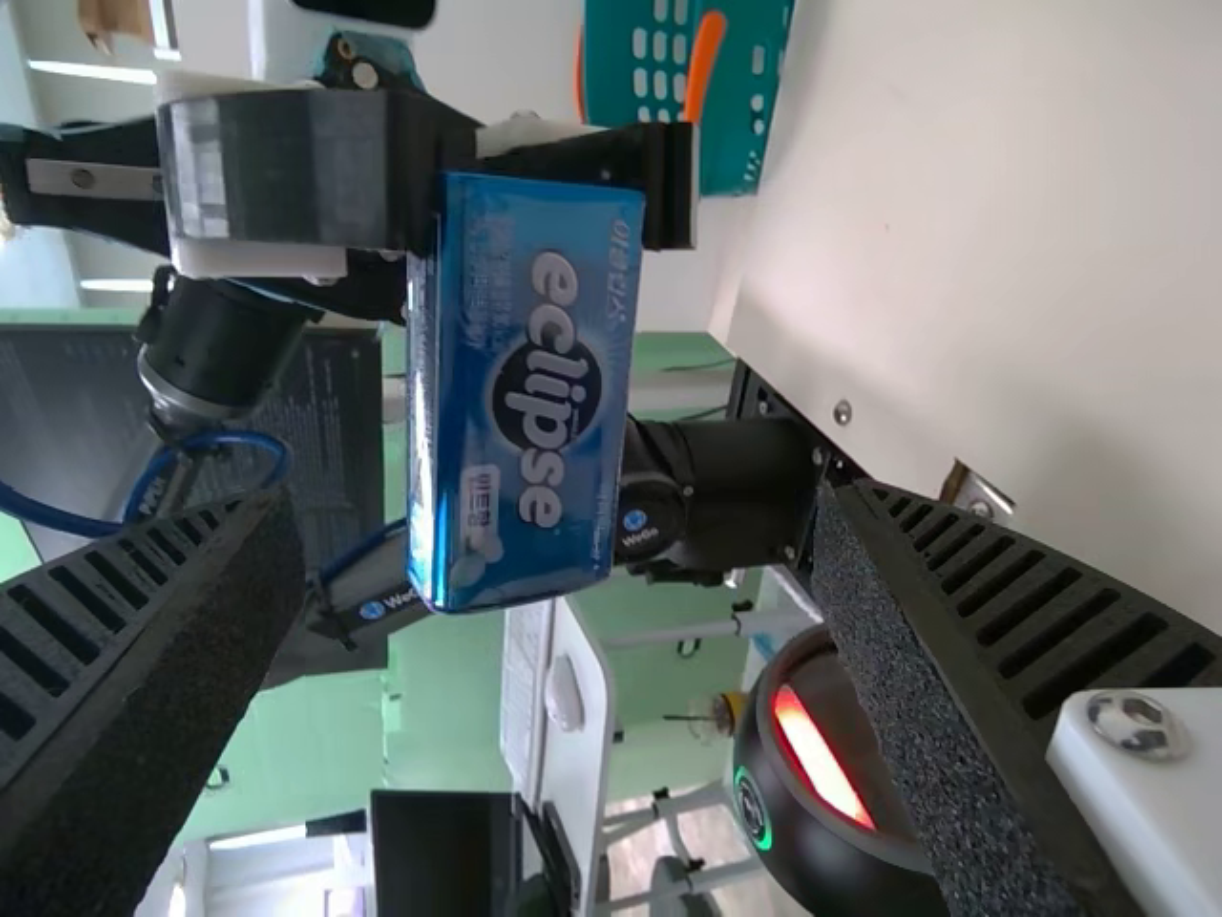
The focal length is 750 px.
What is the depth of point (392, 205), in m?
0.113
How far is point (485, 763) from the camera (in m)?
1.691
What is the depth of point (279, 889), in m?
4.326
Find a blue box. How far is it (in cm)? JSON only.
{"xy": [524, 300], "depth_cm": 12.6}
